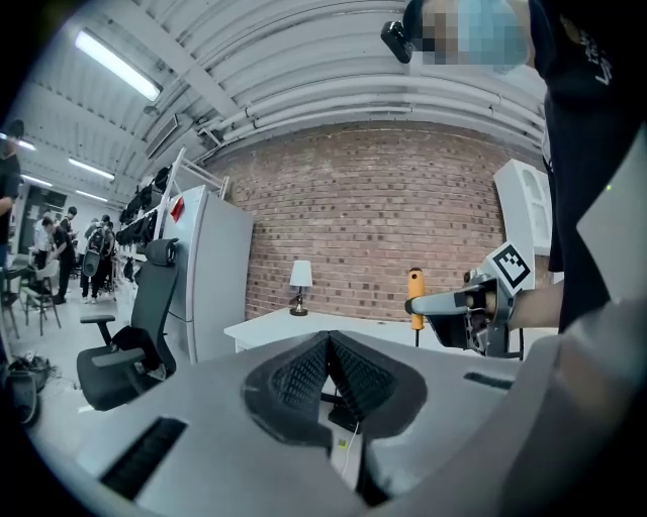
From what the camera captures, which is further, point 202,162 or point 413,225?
point 202,162

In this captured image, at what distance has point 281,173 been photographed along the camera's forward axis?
137.0 cm

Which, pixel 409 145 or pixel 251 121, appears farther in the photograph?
pixel 251 121

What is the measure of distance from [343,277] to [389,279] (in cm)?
33.7

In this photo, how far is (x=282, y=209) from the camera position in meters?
1.313

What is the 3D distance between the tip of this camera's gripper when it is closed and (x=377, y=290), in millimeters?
1027

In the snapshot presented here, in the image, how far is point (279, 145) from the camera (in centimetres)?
143.6

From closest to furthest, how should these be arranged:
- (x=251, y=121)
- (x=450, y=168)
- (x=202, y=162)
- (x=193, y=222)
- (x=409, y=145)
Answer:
(x=193, y=222)
(x=450, y=168)
(x=409, y=145)
(x=251, y=121)
(x=202, y=162)

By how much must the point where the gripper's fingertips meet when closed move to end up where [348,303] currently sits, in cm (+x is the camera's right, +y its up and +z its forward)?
(16.1, -29.1, 97.9)

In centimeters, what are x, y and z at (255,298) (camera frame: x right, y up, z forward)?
(-63.1, -37.7, 128.4)

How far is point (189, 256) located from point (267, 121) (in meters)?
1.498

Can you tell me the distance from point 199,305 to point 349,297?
102.6 centimetres

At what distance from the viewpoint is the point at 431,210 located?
3.318 feet

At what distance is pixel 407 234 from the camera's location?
1.039m

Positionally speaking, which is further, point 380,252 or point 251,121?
point 251,121

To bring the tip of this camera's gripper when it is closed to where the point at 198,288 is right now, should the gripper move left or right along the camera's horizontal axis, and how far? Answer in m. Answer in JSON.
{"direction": "left", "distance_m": 0.806}

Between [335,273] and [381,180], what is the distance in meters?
0.841

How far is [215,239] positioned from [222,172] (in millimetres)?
1352

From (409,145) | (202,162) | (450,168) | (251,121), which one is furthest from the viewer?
(202,162)

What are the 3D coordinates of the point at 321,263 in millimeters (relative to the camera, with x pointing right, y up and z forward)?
(-26, -48, 1171)

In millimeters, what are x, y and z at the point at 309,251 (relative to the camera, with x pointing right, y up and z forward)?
(-122, 38, 1204)

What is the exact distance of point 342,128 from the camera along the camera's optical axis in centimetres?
127.9

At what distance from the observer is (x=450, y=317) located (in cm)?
19.0

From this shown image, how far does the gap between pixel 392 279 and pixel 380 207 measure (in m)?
0.549

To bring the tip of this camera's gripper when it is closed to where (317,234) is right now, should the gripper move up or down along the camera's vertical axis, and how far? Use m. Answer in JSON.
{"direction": "up", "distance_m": 0.229}

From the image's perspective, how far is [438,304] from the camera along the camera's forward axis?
0.594ft

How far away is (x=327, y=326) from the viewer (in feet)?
2.873
